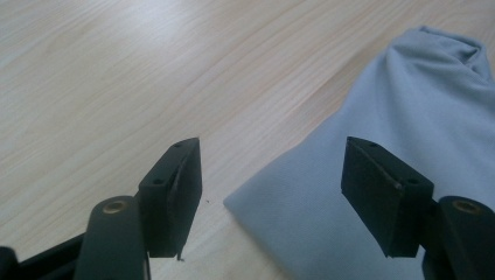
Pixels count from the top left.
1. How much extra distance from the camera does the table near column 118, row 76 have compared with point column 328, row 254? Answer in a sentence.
Compared with point column 328, row 254, the table near column 118, row 76 is farther from the lens by 6.1 cm.
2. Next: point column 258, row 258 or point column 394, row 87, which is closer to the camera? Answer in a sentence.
Of point column 258, row 258 and point column 394, row 87, the shallower in depth is point column 258, row 258.
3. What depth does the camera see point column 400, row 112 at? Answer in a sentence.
Point column 400, row 112 appears at a camera distance of 19.1 cm.
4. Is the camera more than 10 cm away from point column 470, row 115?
yes
